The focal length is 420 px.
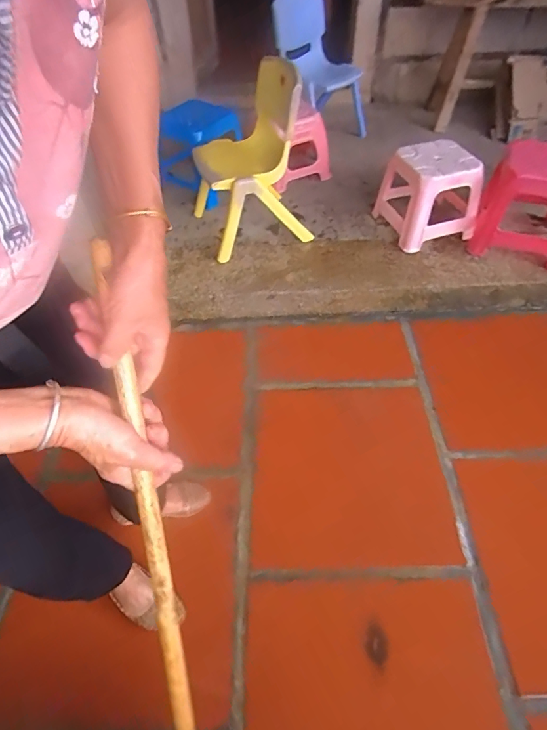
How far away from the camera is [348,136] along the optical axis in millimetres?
1844

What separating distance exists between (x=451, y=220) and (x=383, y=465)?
82.5cm

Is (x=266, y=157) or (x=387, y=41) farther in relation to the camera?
(x=387, y=41)

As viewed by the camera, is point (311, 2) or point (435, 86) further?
point (435, 86)

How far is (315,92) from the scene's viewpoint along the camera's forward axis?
1640 mm

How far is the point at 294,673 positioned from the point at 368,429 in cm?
59.1

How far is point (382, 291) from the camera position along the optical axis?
132.9 cm

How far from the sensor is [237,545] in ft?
3.224

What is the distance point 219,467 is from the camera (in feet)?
3.649

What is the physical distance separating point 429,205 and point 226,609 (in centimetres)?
120.9

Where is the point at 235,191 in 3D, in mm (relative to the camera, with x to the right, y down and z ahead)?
(-110, -507, 1241)

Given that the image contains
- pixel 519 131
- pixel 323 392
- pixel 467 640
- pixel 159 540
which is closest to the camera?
pixel 159 540

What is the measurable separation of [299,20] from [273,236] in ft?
2.855

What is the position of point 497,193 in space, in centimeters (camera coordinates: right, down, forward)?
(66.9, -51.3, 126.8)

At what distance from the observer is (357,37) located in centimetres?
173.7

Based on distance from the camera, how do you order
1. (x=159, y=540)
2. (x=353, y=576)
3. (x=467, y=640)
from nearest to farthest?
(x=159, y=540) < (x=467, y=640) < (x=353, y=576)

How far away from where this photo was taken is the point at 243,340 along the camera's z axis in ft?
4.504

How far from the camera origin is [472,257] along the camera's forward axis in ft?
4.468

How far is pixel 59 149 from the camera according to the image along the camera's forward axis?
0.785 ft

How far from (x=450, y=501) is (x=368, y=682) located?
16.53 inches

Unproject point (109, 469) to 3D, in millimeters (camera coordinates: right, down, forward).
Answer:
(-154, 98, 399)

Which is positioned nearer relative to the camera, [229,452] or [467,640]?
[467,640]

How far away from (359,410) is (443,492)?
0.294 metres
